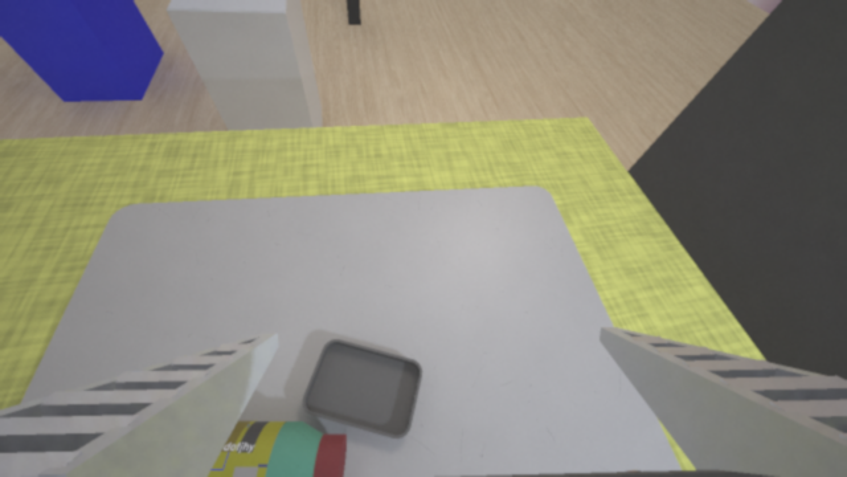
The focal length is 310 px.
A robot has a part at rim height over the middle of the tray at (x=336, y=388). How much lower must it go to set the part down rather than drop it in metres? 0.008
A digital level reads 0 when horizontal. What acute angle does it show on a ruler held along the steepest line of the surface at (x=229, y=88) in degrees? 90
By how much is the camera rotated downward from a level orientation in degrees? 57
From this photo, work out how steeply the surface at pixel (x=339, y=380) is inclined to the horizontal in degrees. 0
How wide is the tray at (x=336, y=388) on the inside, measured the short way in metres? 0.046
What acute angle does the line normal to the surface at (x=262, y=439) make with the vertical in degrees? 36
